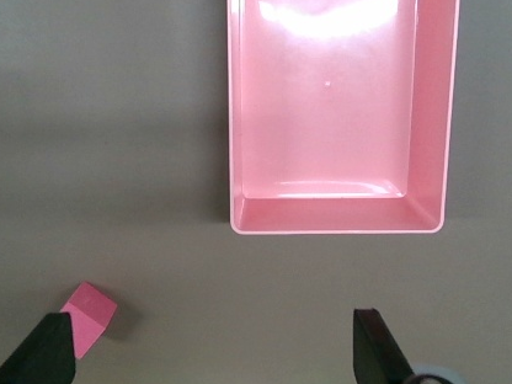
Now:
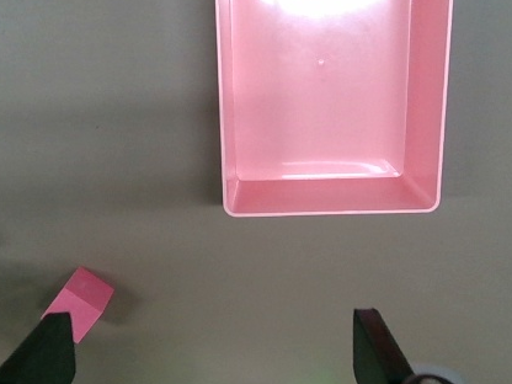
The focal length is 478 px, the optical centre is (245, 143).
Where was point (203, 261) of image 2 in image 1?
[207, 278]
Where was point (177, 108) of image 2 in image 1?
[186, 126]
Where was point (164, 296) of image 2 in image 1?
[167, 312]
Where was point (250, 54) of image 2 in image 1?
[258, 75]
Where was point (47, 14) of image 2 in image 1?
[61, 31]
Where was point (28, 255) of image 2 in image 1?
[33, 269]
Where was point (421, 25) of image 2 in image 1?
[426, 49]
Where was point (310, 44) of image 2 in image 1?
[317, 66]
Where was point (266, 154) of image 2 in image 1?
[272, 173]
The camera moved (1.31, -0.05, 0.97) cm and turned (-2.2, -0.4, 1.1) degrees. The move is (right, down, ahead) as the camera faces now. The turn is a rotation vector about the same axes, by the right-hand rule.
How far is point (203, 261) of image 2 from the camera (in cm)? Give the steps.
Same point in image 1: (207, 278)
Lens distortion: small
With the camera's turn undone = (207, 278) rotated by (2.2, 0.4, -1.1) degrees = (213, 259)
Shift in x = 213 - 203 = 10 px
Pixels from centre = 213 - 245 = -32 px
Depth = (focal length * move right - pixels from centre * move ahead) / shift = (478 * 1.31 - (-32) * 0.97) / 10 = (626.18 - (-31.04)) / 10 = 657.22 / 10 = 65.7 cm
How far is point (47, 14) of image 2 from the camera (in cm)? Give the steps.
Same point in image 1: (61, 31)
Lens distortion: small
With the camera's turn undone = (61, 31) rotated by (2.2, 0.4, -1.1) degrees = (61, 15)
Shift in x = 61 - 47 = 14 px
Pixels from centre = 61 - 245 = -184 px
Depth = (focal length * move right - pixels from centre * move ahead) / shift = (478 * 1.31 - (-184) * 0.97) / 14 = (626.18 - (-178.48)) / 14 = 804.66 / 14 = 57.5 cm
